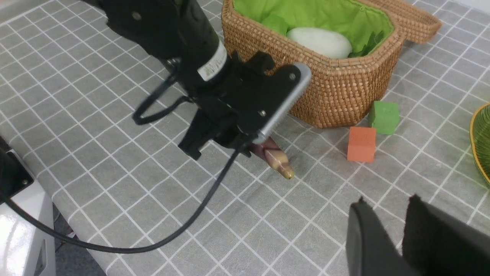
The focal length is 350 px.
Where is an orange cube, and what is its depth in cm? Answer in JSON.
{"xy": [361, 143], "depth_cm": 48.1}
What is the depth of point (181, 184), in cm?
49.2
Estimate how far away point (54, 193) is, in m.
0.493
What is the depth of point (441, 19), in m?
0.706
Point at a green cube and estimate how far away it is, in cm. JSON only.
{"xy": [384, 117], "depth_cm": 50.8}
